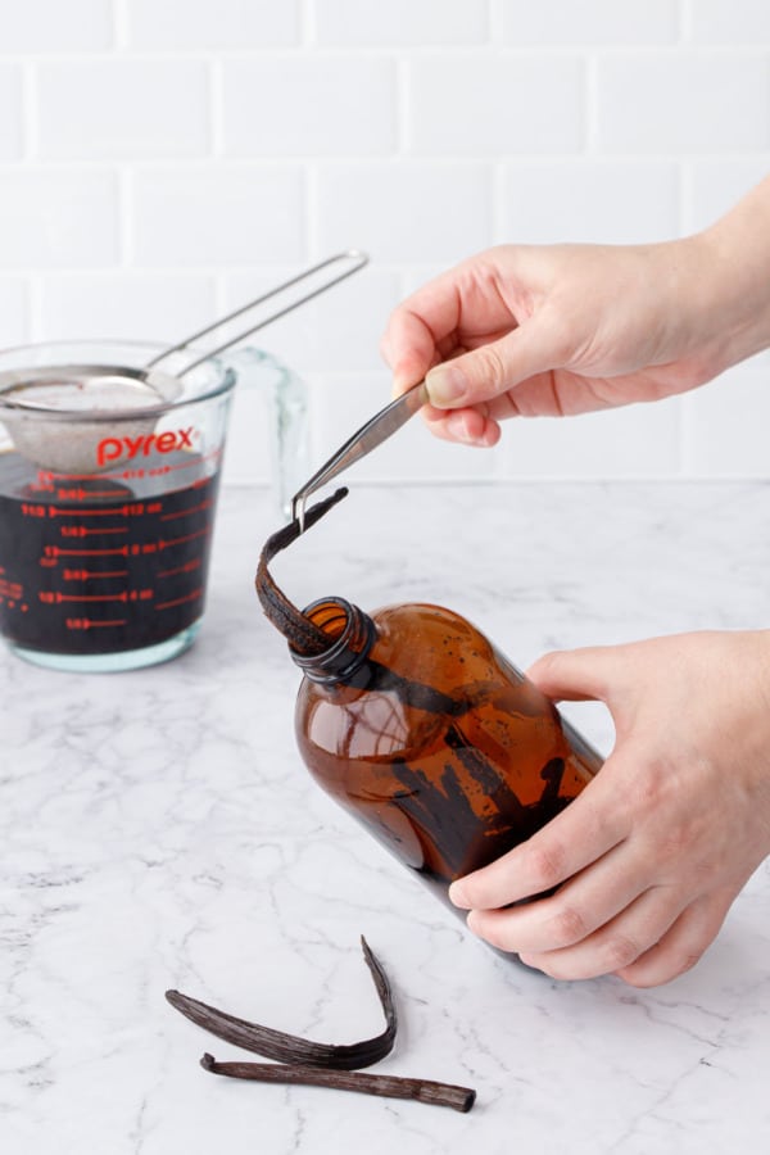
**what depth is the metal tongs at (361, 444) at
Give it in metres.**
1.106 m

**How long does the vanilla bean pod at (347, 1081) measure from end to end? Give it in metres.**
0.118 m

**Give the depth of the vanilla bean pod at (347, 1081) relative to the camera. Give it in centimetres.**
100.8 cm

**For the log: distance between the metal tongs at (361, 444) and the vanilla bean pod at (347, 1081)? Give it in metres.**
0.294 m

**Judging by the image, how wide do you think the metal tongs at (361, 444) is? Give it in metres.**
0.011 m

